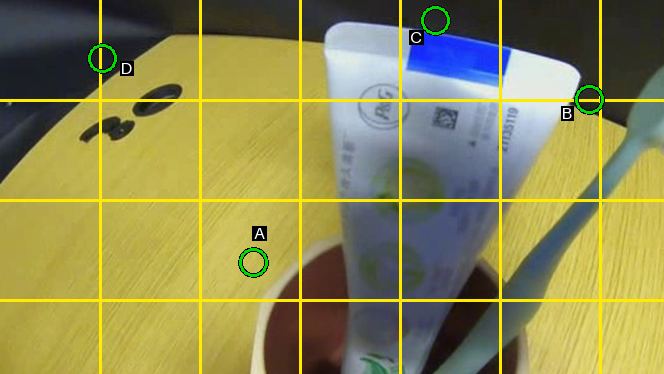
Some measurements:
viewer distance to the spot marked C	31.2 centimetres
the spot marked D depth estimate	50.2 centimetres
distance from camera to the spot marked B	29.8 centimetres
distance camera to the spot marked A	25.5 centimetres
